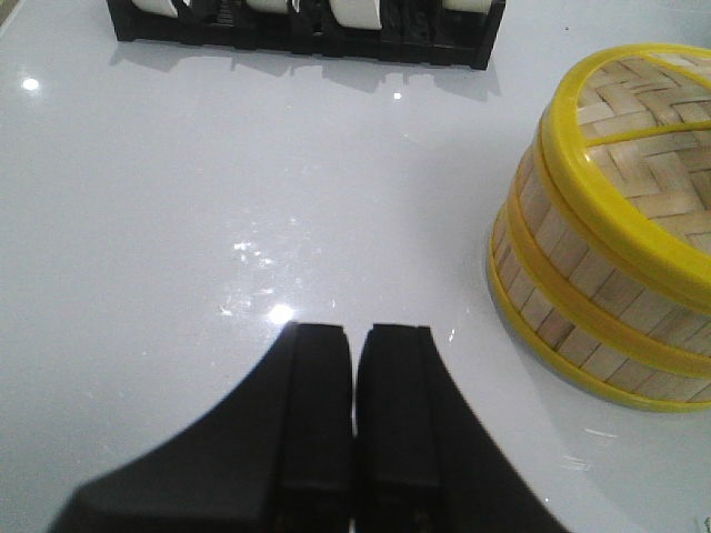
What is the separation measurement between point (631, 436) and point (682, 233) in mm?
157

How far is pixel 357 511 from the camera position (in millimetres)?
80

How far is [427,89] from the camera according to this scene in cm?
58.3

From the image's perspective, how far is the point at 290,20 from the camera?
1.932 feet

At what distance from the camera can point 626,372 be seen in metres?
0.35

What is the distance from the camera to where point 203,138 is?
0.51m

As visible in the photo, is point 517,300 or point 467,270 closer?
point 517,300

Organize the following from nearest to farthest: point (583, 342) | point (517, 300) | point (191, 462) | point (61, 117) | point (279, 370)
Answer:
point (191, 462) < point (279, 370) < point (583, 342) < point (517, 300) < point (61, 117)

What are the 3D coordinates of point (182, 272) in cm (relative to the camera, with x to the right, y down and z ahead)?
(-13.1, 2.3, 41.3)

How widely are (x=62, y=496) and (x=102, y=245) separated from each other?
182 millimetres

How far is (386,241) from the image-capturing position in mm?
451

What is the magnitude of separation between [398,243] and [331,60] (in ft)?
0.85

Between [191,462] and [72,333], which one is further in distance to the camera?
[72,333]

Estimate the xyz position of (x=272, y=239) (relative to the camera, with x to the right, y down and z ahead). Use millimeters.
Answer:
(-68, -2, 441)

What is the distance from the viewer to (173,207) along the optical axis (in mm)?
453

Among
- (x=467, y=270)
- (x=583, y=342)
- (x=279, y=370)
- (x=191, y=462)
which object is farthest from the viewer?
(x=467, y=270)

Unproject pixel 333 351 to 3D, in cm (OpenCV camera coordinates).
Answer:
(-0.4, 2.1, 10.4)

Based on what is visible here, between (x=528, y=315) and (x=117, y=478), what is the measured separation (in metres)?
0.35

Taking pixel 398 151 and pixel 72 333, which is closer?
pixel 72 333

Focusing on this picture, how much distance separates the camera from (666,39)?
68.3cm

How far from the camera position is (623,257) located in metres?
0.29

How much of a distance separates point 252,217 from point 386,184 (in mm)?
123

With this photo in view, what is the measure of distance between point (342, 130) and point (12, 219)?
0.952ft
